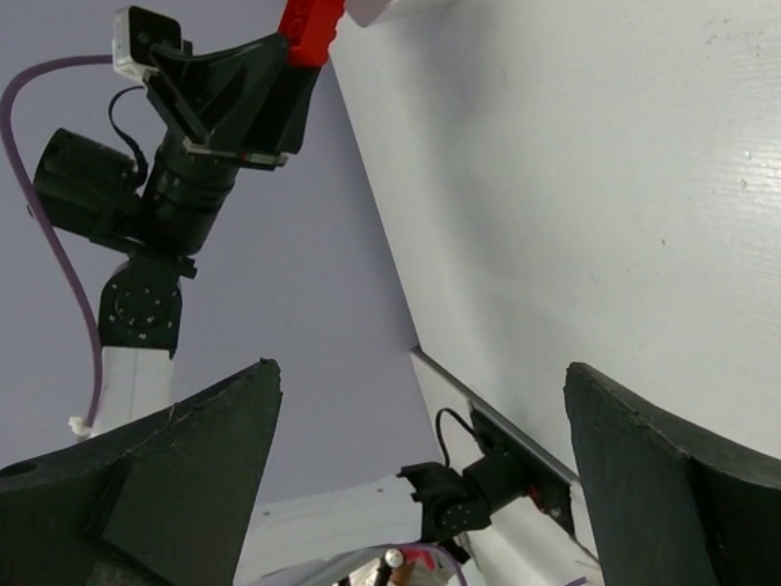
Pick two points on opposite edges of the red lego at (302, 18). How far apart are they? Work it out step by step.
Actual size ≈ 3.3 cm
Edges: (284, 12), (336, 29)
Apparent size = √((336 - 284)² + (29 - 12)²) = 55 px
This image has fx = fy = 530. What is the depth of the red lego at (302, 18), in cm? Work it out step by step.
Depth = focal length · actual size / apparent size = 530 · 3.3 / 55 = 31.8 cm
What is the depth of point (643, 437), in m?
0.091
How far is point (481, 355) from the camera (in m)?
0.636
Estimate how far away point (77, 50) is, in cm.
58.9
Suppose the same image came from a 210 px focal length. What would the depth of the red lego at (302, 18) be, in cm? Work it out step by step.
Depth = focal length · actual size / apparent size = 210 · 3.3 / 55 = 12.6 cm
